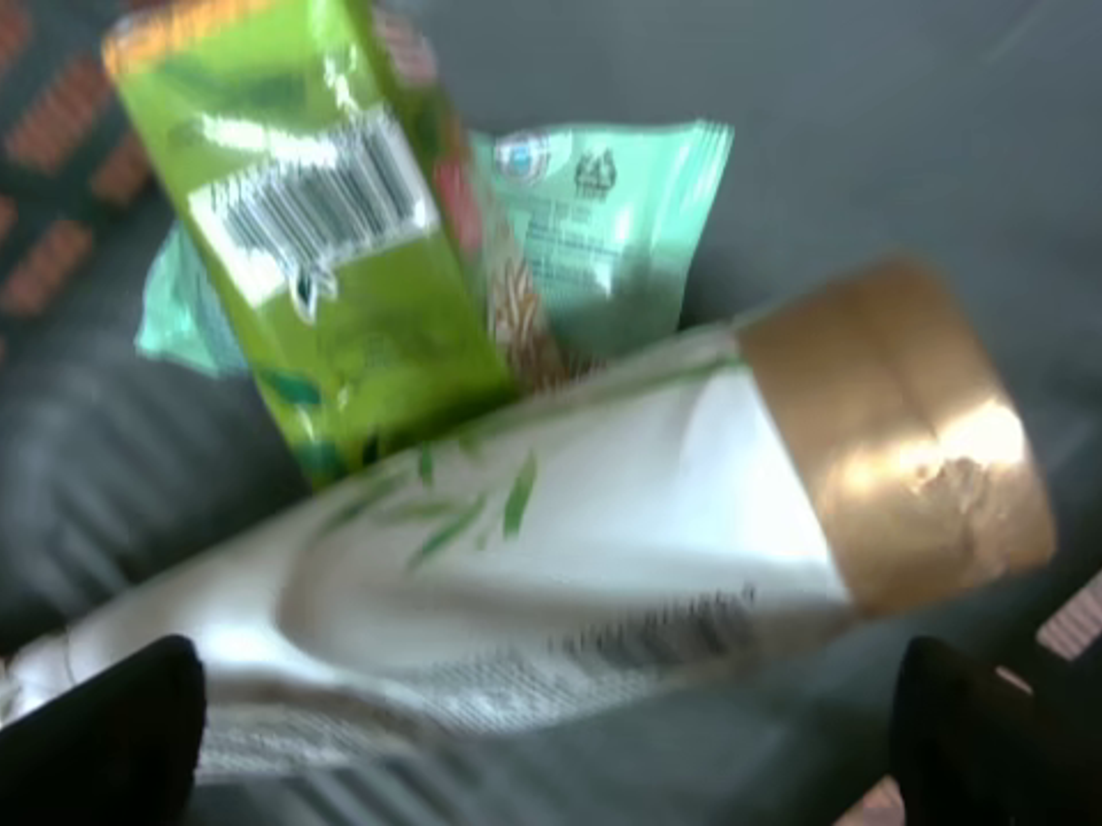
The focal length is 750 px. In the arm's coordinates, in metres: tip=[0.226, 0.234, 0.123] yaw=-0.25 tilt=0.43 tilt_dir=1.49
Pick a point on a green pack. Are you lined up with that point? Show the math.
Green pack: pixel (311, 157)
Where the gripper would land: (533, 651)
Gap right in the picture ~ -0.037 m
Gap up in the picture ~ 0.073 m
Picture right, in the arm's axes = (cos(yaw), sin(yaw)) = (cos(-0.25), sin(-0.25)) = (0.969, -0.247)
Picture up, in the arm's axes = (-sin(yaw), cos(yaw)) = (0.247, 0.969)
Move = gap right * picture right + gap up * picture up = -0.037 * (0.969, -0.247) + 0.073 * (0.247, 0.969) = (-0.018, 0.080) m
New position = tip + move = (0.226, 0.234) + (-0.018, 0.080) = (0.208, 0.314) m
Distance to move = sqrt((-0.018)**2 + 0.080**2) = 0.082 m
Lined up (within 0.02 m)? 0.082 >= 0.02, so no
